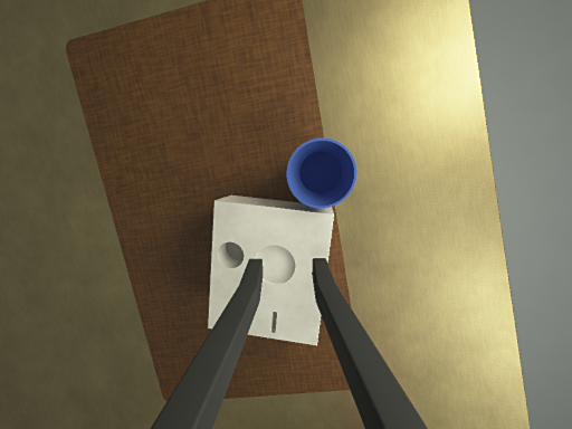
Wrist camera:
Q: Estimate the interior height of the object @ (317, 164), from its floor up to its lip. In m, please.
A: 0.072 m
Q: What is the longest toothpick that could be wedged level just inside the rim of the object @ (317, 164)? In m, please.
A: 0.073 m
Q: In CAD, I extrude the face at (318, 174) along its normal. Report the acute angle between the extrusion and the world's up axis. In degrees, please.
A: 0°
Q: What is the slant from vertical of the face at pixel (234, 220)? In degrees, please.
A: 90°
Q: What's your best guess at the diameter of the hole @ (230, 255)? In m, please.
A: 0.035 m
